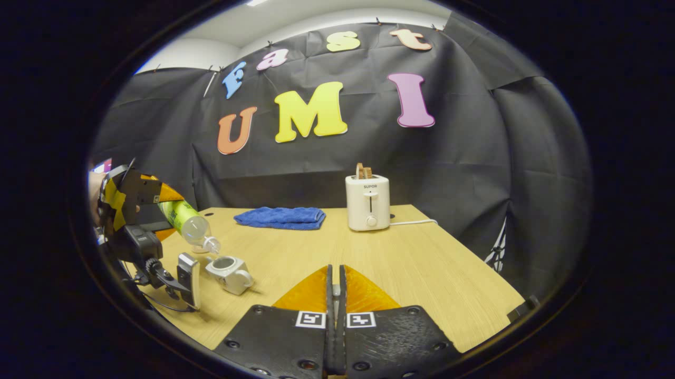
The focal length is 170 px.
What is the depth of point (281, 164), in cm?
74.7
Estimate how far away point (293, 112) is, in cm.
70.0
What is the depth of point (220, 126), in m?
0.801
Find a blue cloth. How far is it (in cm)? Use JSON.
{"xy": [298, 219], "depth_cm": 55.6}
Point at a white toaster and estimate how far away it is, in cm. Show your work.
Pixel: (366, 190)
Edge pixels: (347, 203), (389, 201)
Size in pixels = sqrt((389 - 347)^2 + (203 - 201)^2) = 42 px
True size ≈ 12.1 cm
Distance from the camera = focal length * true size / size in pixels = 170 * 12.1 / 42 = 49.0 cm
